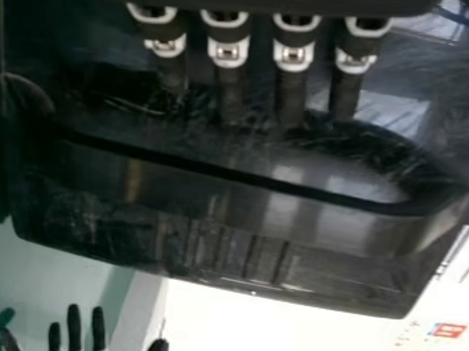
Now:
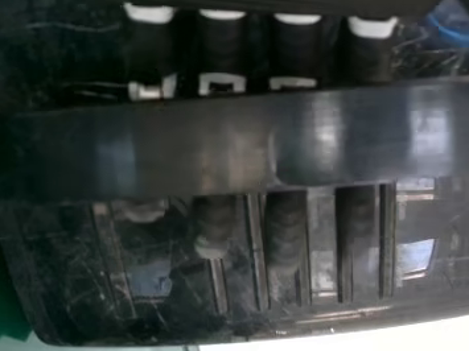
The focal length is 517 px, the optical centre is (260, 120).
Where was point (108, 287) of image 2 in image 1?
[80, 220]
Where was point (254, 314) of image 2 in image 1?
[179, 266]
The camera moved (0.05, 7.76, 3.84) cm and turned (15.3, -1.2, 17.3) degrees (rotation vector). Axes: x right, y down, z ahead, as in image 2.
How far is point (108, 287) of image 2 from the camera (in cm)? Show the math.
Match in image 1: (80, 220)
Lens distortion: too large to triangulate
Depth by eye ≈ 20.1 cm
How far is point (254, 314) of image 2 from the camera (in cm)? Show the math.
Match in image 1: (179, 266)
Lens distortion: too large to triangulate
Depth by eye ≈ 20.6 cm
